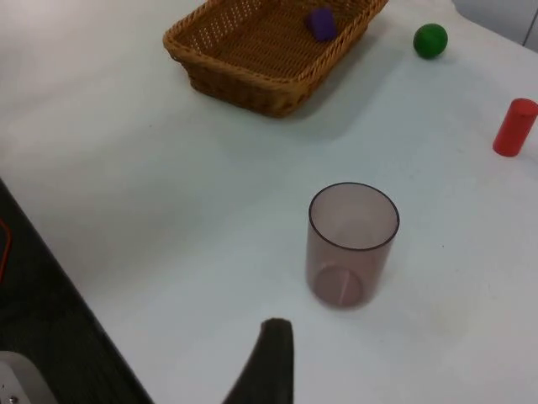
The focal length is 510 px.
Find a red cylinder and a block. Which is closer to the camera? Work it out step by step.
Red cylinder: at (522, 114), depth ≈ 53.5 cm
Block: at (320, 20), depth ≈ 71.7 cm
Comparison: 53.5 < 71.7
Answer: red cylinder
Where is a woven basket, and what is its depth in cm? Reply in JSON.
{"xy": [249, 54], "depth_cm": 69.8}
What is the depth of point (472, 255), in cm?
48.6
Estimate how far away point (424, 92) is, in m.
0.658
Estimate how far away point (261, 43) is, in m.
0.718
